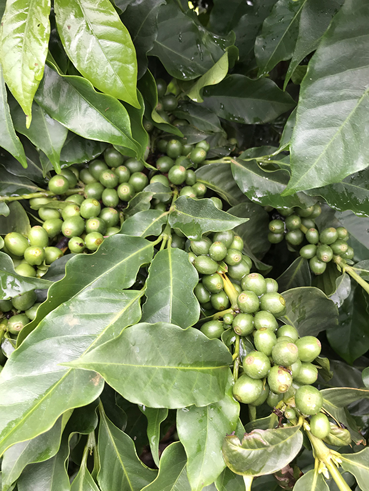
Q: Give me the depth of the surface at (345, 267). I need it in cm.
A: 29.8 centimetres
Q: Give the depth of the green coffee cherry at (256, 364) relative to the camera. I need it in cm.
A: 20.1 centimetres
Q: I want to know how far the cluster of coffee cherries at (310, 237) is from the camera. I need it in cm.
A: 29.7 centimetres
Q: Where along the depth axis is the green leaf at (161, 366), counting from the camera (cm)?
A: 19.5 centimetres
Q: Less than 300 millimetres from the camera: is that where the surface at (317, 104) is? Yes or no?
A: yes
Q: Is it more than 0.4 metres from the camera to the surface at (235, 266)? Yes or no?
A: no
